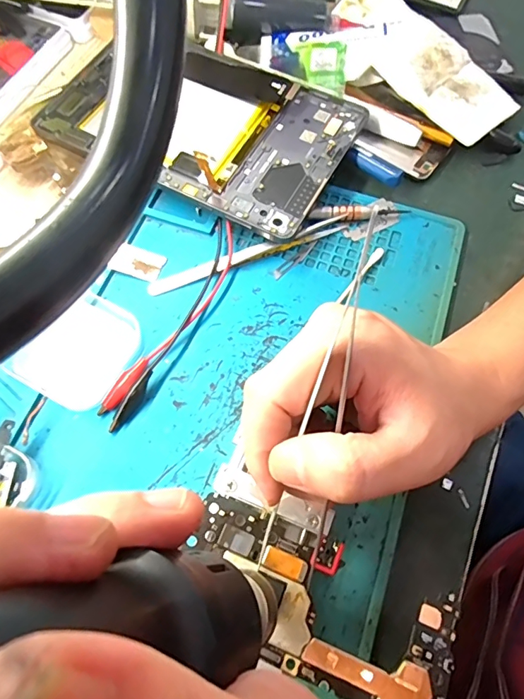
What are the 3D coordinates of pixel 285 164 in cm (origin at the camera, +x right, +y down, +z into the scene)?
(1.6, -12.5, 30.8)

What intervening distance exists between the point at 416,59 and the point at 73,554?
0.39 m

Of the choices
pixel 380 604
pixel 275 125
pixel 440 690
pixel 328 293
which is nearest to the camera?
pixel 440 690

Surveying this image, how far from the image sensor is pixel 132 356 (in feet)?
0.88

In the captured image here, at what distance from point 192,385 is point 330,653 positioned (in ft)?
0.48

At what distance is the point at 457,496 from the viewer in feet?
0.79

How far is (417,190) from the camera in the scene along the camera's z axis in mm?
319

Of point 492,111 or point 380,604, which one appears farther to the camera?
point 492,111

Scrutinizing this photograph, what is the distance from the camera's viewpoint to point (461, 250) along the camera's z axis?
11.80 inches

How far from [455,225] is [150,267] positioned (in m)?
0.20

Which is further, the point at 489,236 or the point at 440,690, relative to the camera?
the point at 489,236

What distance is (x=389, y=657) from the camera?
8.34 inches

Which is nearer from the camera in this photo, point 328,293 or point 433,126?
point 328,293

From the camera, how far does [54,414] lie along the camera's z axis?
255 mm

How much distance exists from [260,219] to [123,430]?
154 mm

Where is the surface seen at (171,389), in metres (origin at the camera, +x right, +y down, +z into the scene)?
(-0.052, 0.023, 0.261)

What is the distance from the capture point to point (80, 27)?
37.7 cm

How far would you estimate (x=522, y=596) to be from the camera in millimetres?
288

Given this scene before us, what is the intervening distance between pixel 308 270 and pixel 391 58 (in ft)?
0.58

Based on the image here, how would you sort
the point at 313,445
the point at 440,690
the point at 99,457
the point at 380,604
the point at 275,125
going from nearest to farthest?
the point at 313,445 < the point at 440,690 < the point at 380,604 < the point at 99,457 < the point at 275,125

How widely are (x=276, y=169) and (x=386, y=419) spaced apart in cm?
20.4

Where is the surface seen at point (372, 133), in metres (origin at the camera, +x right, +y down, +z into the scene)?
(0.081, -0.159, 0.333)

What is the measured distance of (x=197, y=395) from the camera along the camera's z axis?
10.23 inches
